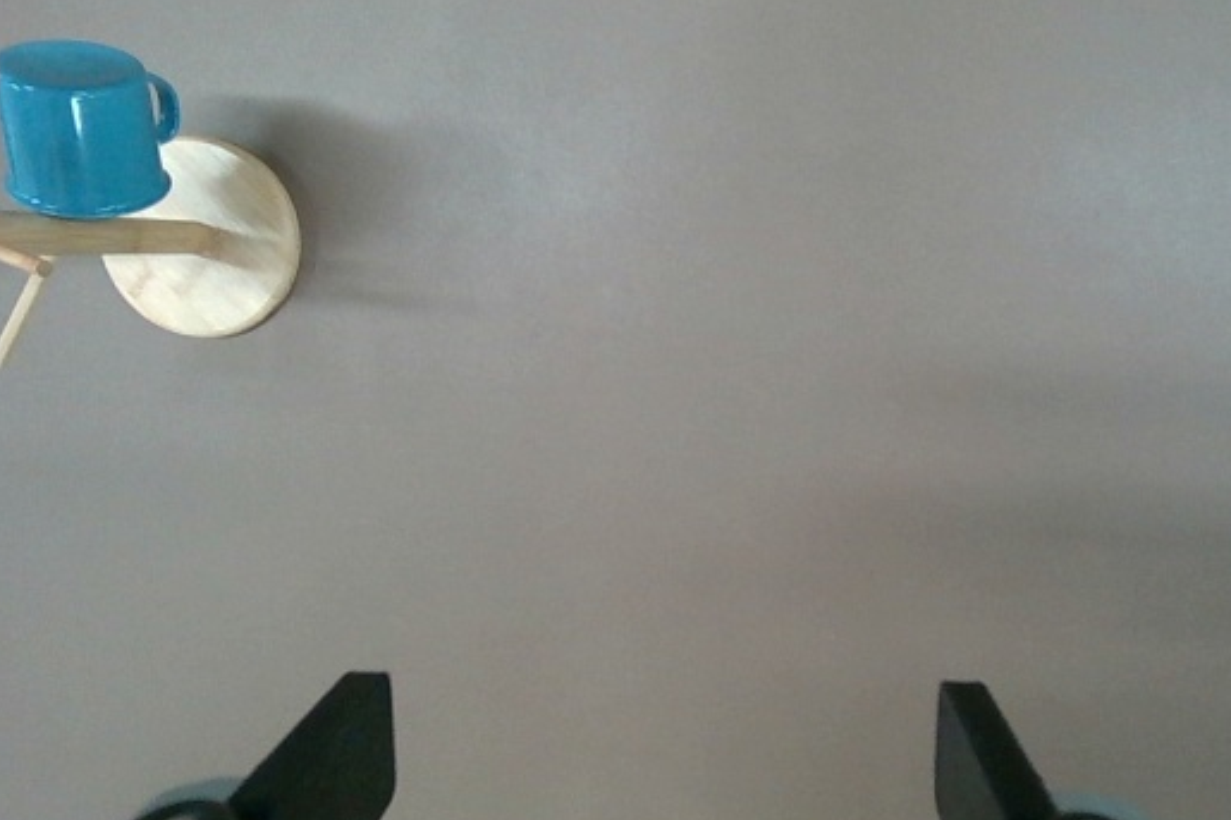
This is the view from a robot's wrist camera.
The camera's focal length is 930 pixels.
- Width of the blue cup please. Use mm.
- about 89 mm
